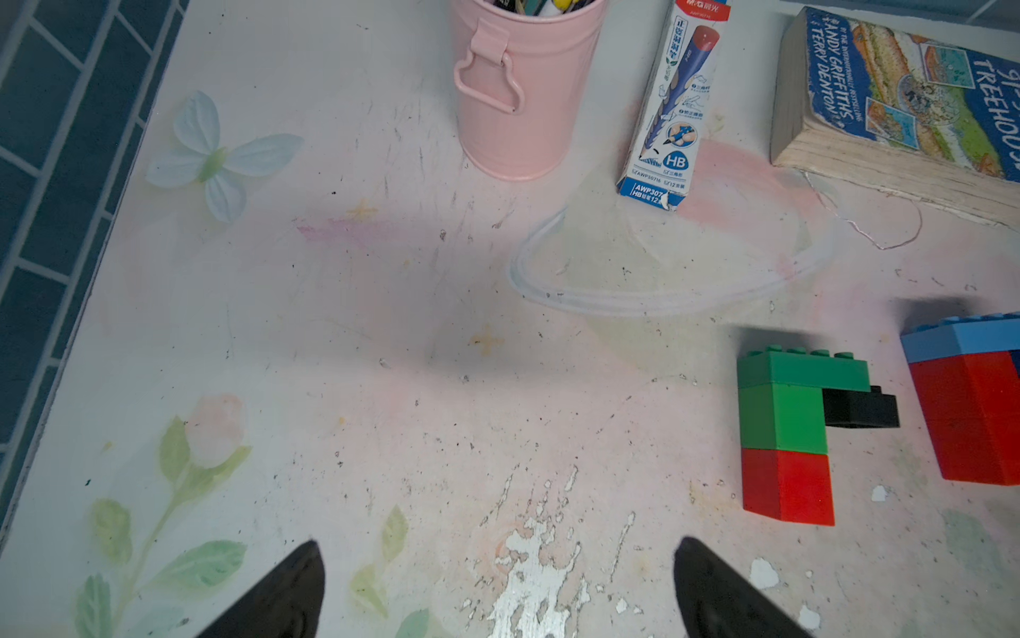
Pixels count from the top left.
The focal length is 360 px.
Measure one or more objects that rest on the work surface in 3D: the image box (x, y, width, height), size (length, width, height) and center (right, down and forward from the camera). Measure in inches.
- green and red block: [737, 346, 162, 180], [3.9, 3.4, 1.2], [7.9, 2.8, 9.4] in

